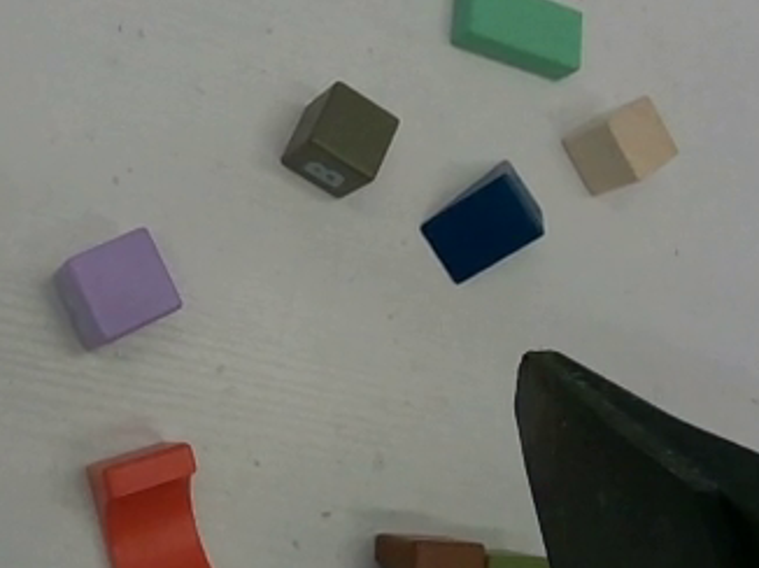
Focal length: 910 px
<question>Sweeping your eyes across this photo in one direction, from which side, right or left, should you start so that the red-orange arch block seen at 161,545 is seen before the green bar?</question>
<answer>left</answer>
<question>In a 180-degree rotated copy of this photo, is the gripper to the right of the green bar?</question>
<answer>yes</answer>
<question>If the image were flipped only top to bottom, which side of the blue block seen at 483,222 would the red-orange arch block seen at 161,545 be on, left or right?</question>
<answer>left</answer>
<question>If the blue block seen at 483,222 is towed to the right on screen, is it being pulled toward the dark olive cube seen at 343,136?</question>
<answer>no</answer>
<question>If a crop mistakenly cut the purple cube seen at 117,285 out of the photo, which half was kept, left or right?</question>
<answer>right</answer>
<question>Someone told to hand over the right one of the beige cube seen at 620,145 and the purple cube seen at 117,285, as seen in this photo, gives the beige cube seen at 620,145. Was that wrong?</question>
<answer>no</answer>
